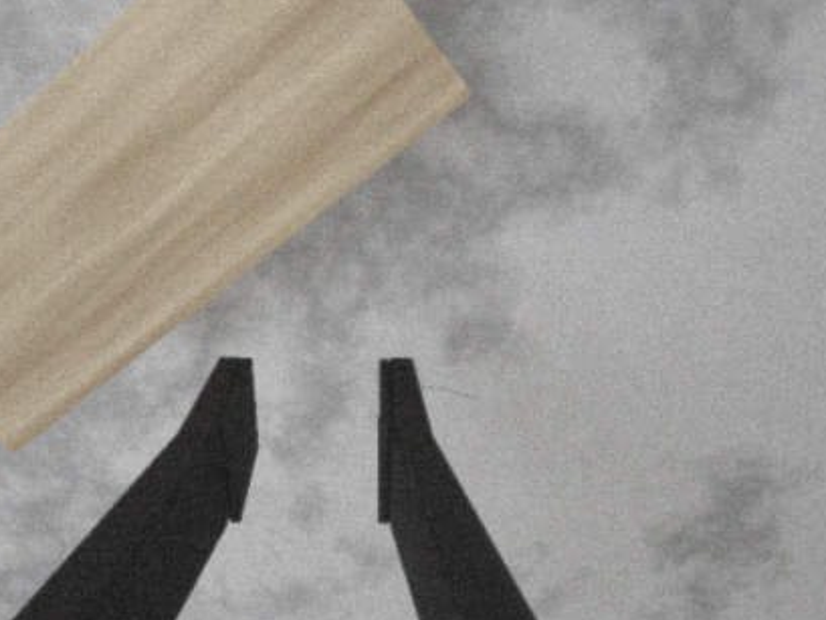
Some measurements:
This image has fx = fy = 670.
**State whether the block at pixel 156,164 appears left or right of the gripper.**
Left.

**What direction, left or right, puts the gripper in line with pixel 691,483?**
Pixel 691,483? right.

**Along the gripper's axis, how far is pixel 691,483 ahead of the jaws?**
Roughly 51 millimetres.

